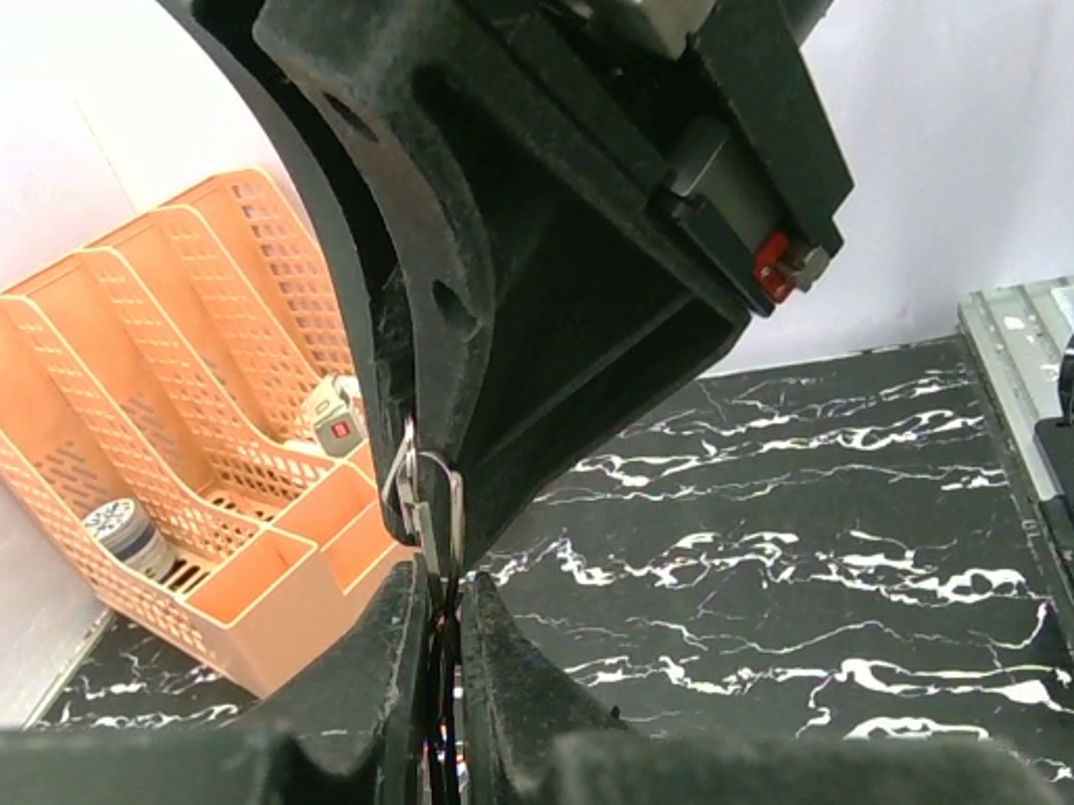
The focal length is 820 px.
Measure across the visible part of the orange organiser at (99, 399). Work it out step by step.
Physical span ≈ 25.6 cm
Edge pixels: (57, 546), (261, 377)
Span in the image = √((261 − 57)² + (546 − 377)²) = 265 px
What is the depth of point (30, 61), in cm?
73.9
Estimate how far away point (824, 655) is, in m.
0.457
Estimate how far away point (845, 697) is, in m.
0.432
